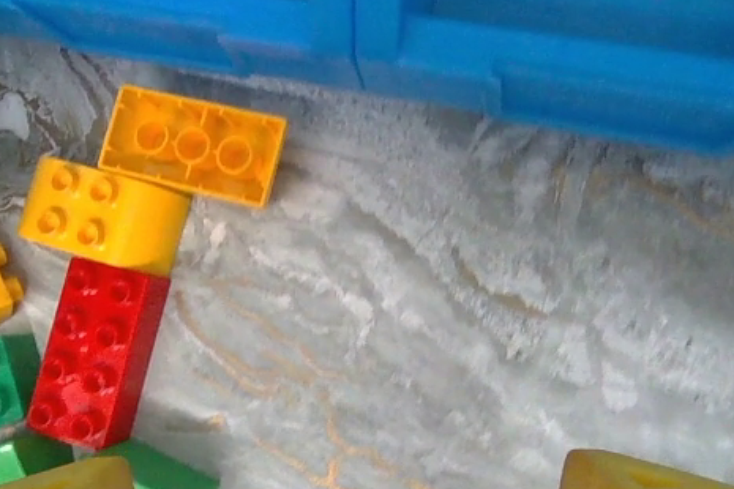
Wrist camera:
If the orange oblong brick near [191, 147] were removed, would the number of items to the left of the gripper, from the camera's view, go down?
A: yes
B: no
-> A
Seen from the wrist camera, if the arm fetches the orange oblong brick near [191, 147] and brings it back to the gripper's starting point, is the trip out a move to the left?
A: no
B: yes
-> B
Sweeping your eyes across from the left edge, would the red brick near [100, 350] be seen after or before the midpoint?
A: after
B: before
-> B
